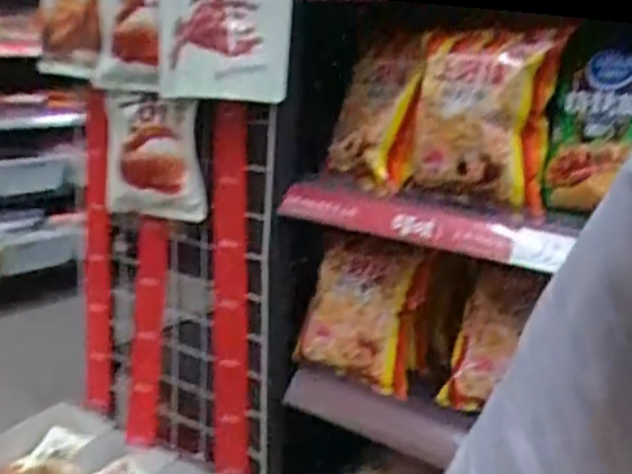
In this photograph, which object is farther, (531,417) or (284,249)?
(284,249)

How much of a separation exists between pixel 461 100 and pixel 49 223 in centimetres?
148.0

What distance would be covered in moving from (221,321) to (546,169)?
45.1 cm

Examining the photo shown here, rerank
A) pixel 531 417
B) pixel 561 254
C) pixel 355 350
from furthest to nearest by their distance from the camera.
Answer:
pixel 355 350 → pixel 561 254 → pixel 531 417

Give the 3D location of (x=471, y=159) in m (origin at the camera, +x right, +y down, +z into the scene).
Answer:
(0.149, -0.074, 0.718)

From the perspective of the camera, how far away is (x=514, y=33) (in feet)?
2.25

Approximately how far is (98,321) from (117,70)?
435mm

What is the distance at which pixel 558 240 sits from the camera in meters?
0.70

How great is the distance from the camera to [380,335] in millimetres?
897

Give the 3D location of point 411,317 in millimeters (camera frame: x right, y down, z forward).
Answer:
(113, 95, 884)

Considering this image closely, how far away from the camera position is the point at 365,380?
91.0 centimetres

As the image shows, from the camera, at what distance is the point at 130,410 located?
3.570ft

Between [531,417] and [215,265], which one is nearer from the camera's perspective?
[531,417]

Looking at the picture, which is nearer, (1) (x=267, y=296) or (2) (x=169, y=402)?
(1) (x=267, y=296)

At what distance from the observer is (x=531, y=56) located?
0.69 metres

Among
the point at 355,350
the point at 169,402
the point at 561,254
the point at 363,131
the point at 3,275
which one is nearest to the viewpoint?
the point at 561,254

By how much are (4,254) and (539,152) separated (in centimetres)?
132.5

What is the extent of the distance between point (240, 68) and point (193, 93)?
0.241 ft

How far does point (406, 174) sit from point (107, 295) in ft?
1.94

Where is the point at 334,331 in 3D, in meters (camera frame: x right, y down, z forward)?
(0.022, 0.116, 0.913)

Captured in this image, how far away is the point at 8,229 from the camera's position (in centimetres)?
189.8

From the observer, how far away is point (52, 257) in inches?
68.34

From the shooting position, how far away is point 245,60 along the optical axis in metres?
0.79
